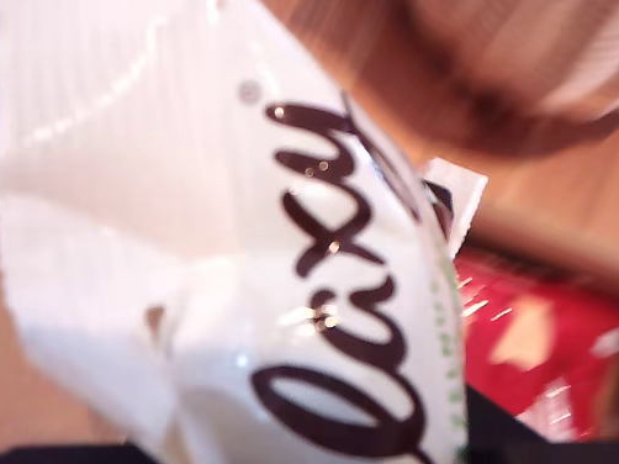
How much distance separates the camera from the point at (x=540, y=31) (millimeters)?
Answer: Its depth is about 211mm.
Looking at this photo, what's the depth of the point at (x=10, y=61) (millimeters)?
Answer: The camera is 64mm from the point at (x=10, y=61).
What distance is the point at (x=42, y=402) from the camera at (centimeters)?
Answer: Looks like 21.2cm.
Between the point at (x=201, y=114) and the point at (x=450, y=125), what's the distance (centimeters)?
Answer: 24.8cm
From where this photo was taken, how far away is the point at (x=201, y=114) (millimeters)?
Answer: Roughly 64mm from the viewpoint.
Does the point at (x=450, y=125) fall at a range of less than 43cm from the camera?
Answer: Yes.
